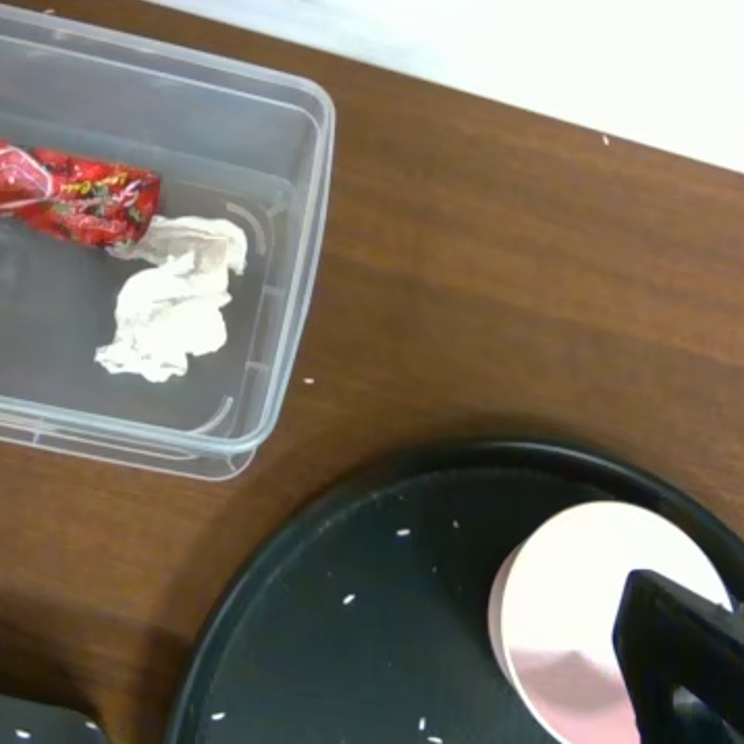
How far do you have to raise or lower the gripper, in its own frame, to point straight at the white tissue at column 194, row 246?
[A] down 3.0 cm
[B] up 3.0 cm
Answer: [A] down 3.0 cm
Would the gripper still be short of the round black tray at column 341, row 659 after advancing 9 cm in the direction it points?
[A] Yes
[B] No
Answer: [A] Yes
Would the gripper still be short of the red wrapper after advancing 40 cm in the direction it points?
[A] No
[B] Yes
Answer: [A] No
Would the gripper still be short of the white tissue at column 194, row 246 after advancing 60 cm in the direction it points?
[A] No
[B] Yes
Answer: [A] No
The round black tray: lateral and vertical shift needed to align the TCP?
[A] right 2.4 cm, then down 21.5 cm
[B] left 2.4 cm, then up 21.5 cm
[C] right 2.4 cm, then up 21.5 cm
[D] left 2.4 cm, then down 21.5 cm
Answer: [A] right 2.4 cm, then down 21.5 cm
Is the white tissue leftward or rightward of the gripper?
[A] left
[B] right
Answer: [A] left
